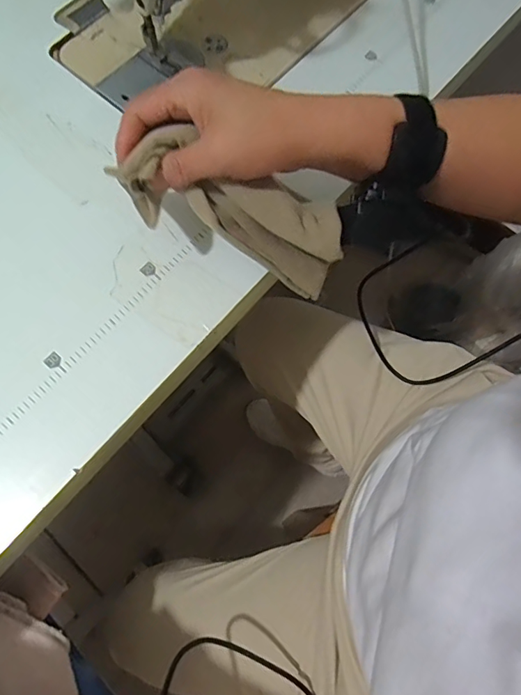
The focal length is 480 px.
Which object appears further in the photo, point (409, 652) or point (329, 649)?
point (329, 649)

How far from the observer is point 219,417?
3.661ft

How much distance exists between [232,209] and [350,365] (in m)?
0.312

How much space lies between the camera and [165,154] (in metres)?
0.301

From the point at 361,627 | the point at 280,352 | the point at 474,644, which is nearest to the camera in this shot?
the point at 474,644

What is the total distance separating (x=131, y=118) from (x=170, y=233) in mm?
110

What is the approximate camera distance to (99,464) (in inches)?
19.45

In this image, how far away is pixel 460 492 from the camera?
259 mm

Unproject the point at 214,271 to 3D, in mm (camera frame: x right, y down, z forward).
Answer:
(-37, -62, 384)

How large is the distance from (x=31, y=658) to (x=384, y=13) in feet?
2.192

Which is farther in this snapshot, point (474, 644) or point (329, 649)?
point (329, 649)

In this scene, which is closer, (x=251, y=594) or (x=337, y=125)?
(x=337, y=125)

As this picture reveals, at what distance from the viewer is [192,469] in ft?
3.266

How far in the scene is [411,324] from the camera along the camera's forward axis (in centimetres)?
106.9

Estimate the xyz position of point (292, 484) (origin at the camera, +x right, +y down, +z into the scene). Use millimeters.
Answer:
(80, 344, 1196)

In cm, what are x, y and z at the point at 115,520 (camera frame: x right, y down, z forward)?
(-29.8, 35.5, 97.5)

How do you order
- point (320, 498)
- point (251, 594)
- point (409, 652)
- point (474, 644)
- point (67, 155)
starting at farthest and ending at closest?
point (320, 498)
point (251, 594)
point (67, 155)
point (409, 652)
point (474, 644)

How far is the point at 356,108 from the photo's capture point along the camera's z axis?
289 millimetres

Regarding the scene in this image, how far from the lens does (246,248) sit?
1.131ft

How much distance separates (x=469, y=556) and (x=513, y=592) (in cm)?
3.0

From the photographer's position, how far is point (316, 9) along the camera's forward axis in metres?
0.467

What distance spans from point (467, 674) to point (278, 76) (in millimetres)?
466

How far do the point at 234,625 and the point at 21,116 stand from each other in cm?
53.8
